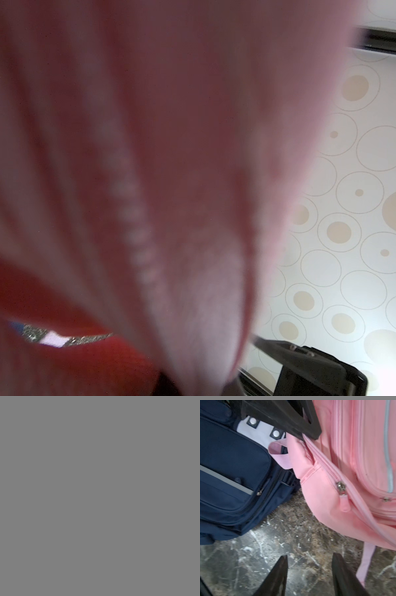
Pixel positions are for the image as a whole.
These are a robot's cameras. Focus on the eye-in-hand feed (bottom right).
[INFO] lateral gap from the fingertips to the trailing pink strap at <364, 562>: Right by 13 centimeters
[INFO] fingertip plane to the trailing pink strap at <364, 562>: 11 centimeters
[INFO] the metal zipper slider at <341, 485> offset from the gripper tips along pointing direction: 6 centimeters
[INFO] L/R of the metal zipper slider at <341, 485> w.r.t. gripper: Right
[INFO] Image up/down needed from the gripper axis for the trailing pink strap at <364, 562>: Down
